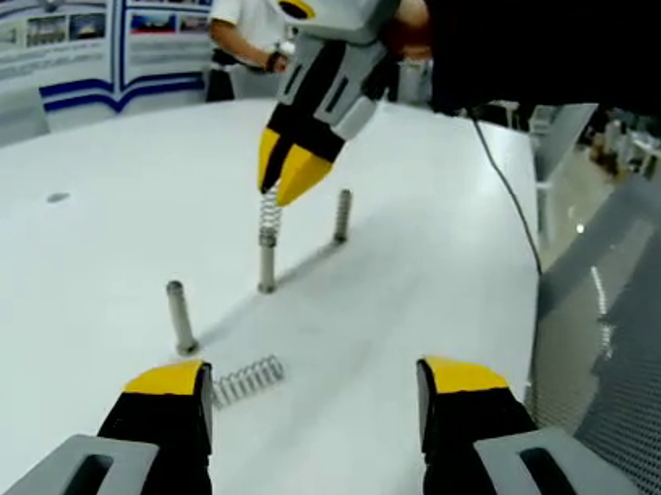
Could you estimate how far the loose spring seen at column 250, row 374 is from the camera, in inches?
8.5 inches
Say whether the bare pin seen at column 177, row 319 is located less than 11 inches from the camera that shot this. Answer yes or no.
yes
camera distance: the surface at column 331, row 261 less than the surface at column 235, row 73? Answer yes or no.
yes
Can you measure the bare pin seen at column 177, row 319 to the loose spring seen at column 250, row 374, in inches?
2.4 inches
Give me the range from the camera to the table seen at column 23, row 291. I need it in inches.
8.9 inches
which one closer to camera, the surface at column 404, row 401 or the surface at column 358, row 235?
the surface at column 404, row 401
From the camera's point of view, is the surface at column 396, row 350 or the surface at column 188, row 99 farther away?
the surface at column 188, row 99
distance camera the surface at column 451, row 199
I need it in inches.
20.8 inches
